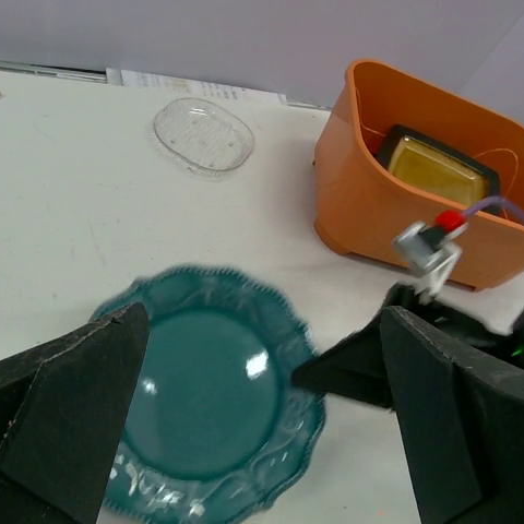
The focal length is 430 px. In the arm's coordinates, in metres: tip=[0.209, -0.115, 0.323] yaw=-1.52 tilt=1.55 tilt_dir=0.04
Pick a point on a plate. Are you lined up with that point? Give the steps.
Plate: pixel (200, 399)
Where the gripper would land, going straight down: (152, 459)
Offset right in the image ~ 0.026 m
Offset up in the image ~ 0.044 m
Image right, in the arm's axes = (cos(yaw), sin(yaw)) = (cos(-1.52), sin(-1.52)) = (0.051, -0.999)
Image up, in the arm's axes = (-sin(yaw), cos(yaw)) = (0.999, 0.051)
Move = offset right * image right + offset up * image up = 0.026 * (0.051, -0.999) + 0.044 * (0.999, 0.051) = (0.045, -0.024) m
Target = tip + move = (0.209, -0.115) + (0.045, -0.024) = (0.254, -0.139) m
Length of the move = sqrt(0.045**2 + (-0.024)**2) = 0.051 m
Lined up (within 0.02 m)? 0.051 >= 0.02, so no
